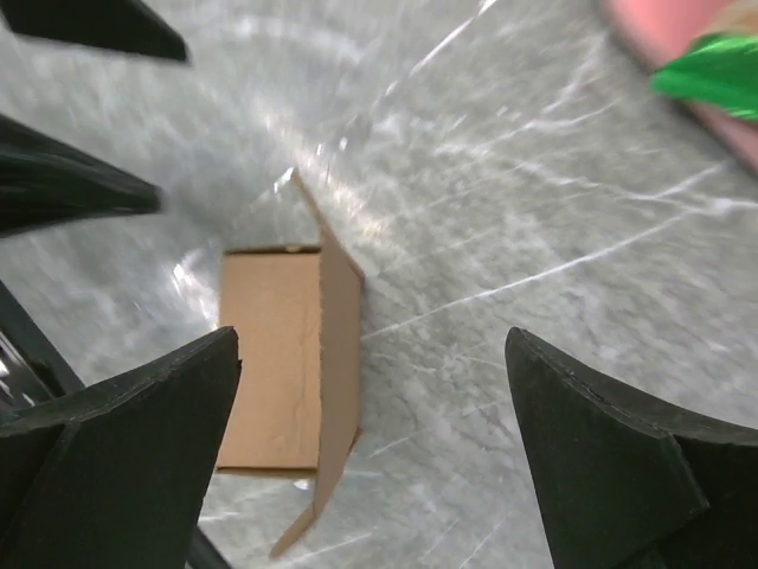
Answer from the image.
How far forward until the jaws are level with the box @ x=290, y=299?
Only counting the approach direction, the box is forward of the fingertip plane by 6.1 cm.
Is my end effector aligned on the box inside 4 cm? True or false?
false
